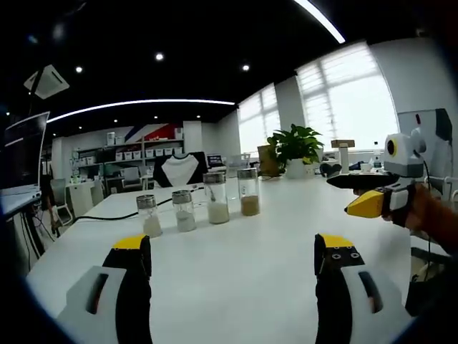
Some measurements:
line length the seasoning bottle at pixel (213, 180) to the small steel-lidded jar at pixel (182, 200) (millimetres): 84
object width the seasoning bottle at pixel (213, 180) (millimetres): 46
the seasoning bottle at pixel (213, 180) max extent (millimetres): 120
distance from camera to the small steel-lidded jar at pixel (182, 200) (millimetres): 303
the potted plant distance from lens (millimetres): 916
